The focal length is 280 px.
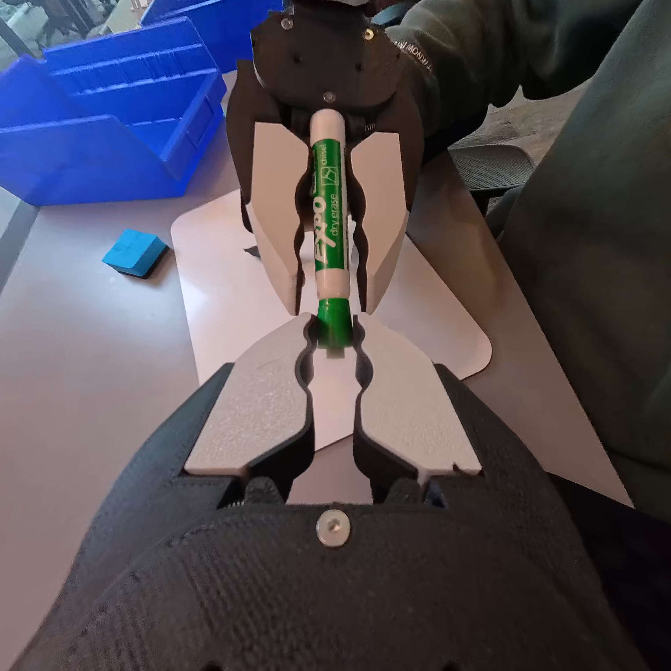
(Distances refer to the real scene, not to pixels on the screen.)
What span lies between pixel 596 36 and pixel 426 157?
14.7 cm

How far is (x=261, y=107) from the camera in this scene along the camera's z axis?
13.6 centimetres

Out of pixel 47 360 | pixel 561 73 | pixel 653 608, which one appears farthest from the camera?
pixel 47 360

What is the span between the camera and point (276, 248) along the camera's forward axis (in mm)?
131

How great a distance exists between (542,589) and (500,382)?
185 millimetres

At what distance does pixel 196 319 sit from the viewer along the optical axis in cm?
27.8

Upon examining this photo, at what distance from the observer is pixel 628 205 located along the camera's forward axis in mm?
178

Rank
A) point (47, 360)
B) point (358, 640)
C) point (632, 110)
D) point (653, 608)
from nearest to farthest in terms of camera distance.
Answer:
point (358, 640) → point (653, 608) → point (632, 110) → point (47, 360)

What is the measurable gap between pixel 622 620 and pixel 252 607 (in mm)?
201

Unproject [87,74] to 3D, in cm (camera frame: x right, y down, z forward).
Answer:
(-37.1, -39.1, 42.2)

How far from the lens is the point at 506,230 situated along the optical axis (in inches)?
10.93

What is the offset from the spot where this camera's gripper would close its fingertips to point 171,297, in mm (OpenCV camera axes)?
(-172, -31, 152)

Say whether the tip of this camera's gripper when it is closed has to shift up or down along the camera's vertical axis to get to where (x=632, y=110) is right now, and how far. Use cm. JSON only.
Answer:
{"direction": "up", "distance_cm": 13.5}

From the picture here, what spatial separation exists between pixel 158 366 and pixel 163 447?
0.232 metres

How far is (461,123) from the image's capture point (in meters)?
0.314

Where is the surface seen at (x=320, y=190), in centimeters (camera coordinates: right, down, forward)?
(-0.7, -6.9, 13.5)

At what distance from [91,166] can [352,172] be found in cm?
37.7

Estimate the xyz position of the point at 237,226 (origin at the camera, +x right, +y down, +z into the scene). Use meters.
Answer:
(-0.113, -0.126, 0.325)

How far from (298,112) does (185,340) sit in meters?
0.215

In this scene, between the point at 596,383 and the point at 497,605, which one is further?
the point at 596,383

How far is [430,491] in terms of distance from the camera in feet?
0.206

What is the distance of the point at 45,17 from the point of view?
3.089 metres

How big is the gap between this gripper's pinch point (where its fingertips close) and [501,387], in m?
0.143

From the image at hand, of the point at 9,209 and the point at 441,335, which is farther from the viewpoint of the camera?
the point at 9,209

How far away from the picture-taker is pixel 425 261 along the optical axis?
0.855ft

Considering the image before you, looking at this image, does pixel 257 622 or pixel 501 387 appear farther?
pixel 501 387

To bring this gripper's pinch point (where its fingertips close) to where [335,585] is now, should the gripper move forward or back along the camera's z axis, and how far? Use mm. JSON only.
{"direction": "back", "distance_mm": 101}
